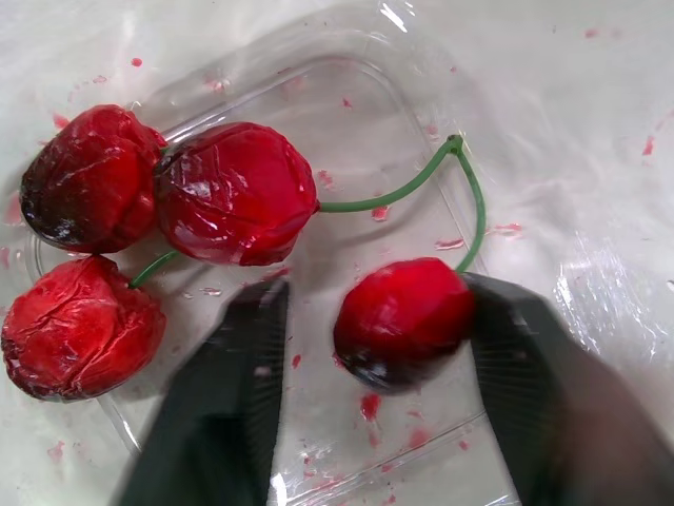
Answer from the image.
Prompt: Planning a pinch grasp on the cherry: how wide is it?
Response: around 30 mm

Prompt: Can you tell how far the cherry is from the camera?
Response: around 79 mm

